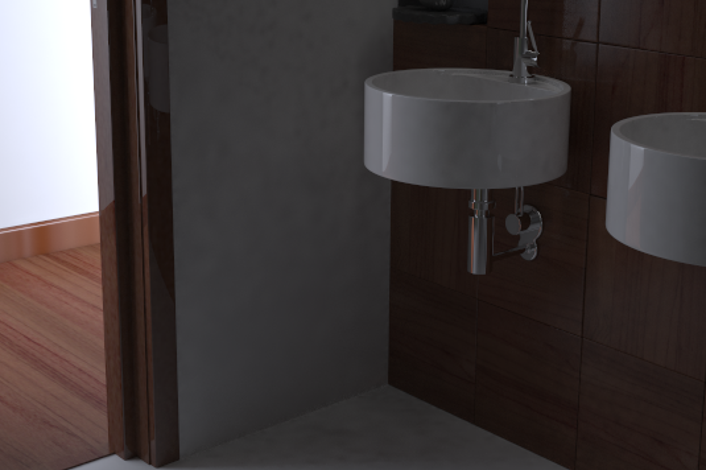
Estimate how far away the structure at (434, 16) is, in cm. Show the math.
Edges: (392, 12), (486, 18)
Actual size ≈ 21.8 cm
Apparent size = √((486 - 392)² + (18 - 12)²) = 94 px
Focal length ≈ 1170 px
Distance = focal length · actual size / apparent size = 1170 · 21.8 / 94 = 271.3 cm
